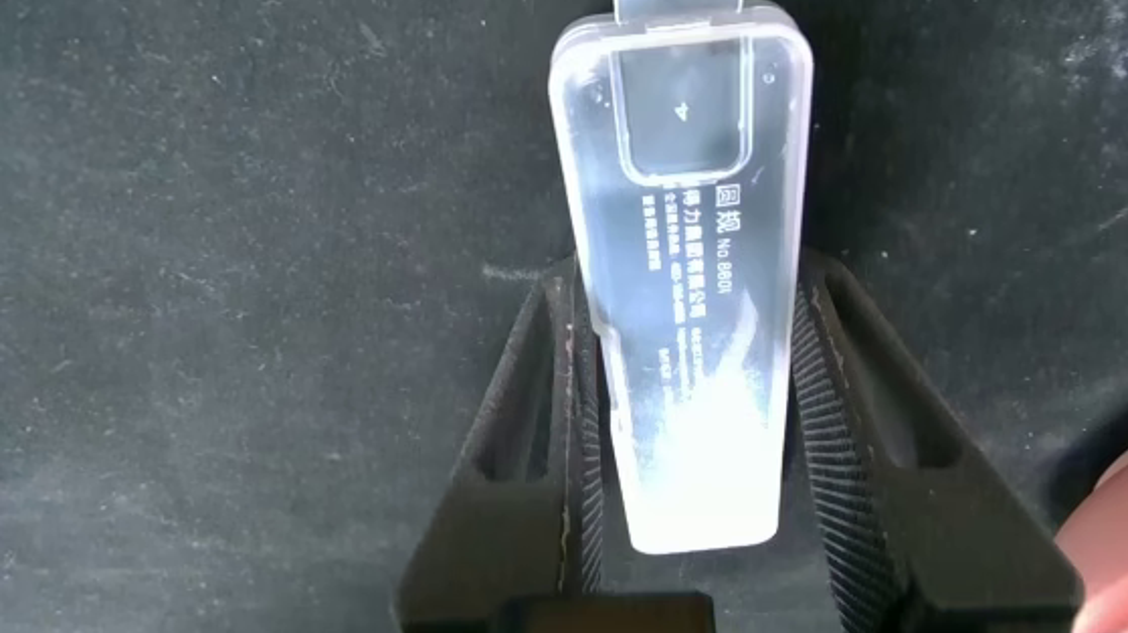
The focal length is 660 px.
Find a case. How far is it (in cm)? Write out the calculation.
Pixel: (684, 298)
Opposite edges: (575, 244), (799, 244)
Size in the image = 799 - 575 = 224 px
Actual size ≈ 3.5 cm
Depth = focal length × actual size / size in the image = 660 × 3.5 / 224 = 10.3 cm
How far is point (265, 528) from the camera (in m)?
0.163
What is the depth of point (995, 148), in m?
0.103
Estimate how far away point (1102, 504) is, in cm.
14.5
